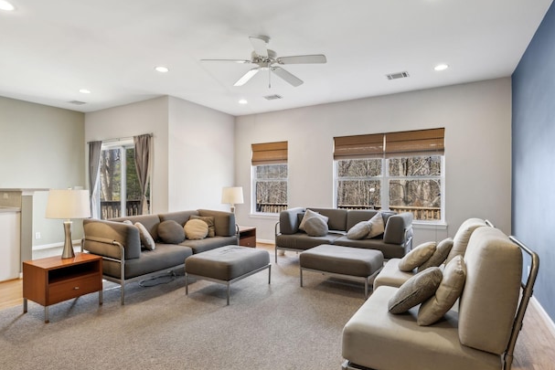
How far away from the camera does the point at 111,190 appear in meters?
6.95

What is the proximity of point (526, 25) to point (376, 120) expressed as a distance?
2.73 metres

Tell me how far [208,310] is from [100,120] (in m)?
5.47

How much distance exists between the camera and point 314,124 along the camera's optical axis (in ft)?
21.4

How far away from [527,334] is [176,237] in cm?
404

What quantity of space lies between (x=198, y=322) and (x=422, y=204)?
430cm

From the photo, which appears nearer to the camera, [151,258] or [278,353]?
[278,353]

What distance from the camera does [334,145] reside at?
20.7ft

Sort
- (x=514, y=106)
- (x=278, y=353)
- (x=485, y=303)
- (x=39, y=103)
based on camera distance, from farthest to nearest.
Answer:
(x=39, y=103) > (x=514, y=106) > (x=278, y=353) > (x=485, y=303)

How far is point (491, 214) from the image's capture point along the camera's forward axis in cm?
495

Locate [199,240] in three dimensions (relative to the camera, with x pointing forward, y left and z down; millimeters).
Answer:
(4683, 1144, 820)

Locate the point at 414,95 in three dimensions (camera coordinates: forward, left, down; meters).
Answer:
(5.51, -2.37, -1.55)

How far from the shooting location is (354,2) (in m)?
2.89

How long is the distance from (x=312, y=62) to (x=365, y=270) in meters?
2.36

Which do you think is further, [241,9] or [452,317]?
[241,9]

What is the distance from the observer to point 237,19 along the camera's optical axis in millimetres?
3174

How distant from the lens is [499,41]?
3.65 metres

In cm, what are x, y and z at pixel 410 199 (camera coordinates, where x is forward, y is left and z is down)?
(570, -239, 26)

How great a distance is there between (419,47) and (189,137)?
419 centimetres

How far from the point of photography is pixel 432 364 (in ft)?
5.46

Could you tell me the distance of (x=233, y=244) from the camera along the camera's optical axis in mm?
5094

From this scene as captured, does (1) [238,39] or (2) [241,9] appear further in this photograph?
(1) [238,39]

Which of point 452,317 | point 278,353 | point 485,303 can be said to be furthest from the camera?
point 278,353
